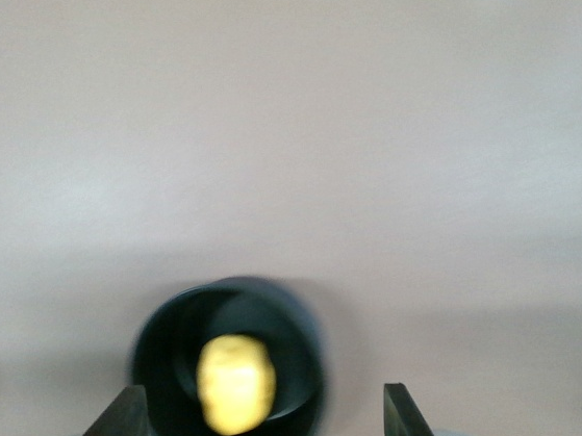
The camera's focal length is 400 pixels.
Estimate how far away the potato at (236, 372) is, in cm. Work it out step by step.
True size ≈ 8.7 cm
Edge pixels: (236, 334), (236, 434)
Size in pixels = 434 − 334 = 100 px
Depth = focal length × true size / size in pixels = 400 × 8.7 / 100 = 34.8 cm
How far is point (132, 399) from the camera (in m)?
0.14
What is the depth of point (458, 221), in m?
0.38
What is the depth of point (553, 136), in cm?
36.4
